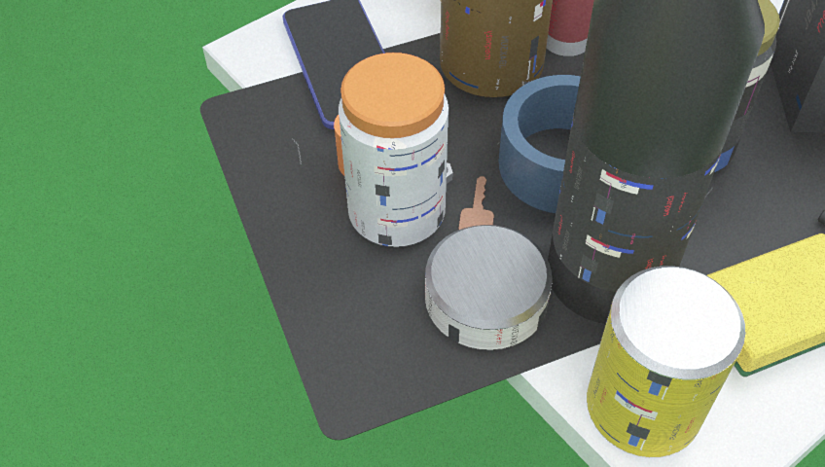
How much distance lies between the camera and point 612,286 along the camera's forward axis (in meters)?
0.62

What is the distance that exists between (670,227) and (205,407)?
0.90 meters

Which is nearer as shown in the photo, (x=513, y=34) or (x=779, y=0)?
(x=513, y=34)

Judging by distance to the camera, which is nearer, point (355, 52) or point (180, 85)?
point (355, 52)

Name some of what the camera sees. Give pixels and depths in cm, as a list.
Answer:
- key [477,209]: 71.8 cm
- can [487,287]: 63.8 cm

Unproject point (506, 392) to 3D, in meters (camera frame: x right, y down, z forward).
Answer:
(0.130, 0.220, 1.336)

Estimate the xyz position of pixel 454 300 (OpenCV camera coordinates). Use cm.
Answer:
(2.8, 4.4, 63.2)

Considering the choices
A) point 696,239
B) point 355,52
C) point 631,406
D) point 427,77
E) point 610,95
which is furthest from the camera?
point 355,52

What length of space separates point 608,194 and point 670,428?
14.2 cm

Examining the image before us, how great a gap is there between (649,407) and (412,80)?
249 millimetres

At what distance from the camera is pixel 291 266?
693 millimetres

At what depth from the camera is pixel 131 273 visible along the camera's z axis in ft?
4.79

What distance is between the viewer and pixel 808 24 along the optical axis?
73.0 centimetres

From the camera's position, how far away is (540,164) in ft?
2.25

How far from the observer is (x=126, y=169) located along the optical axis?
1.58 meters

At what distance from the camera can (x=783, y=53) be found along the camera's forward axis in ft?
2.56

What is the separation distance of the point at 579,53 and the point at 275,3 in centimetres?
112.3

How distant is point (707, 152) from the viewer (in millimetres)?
530
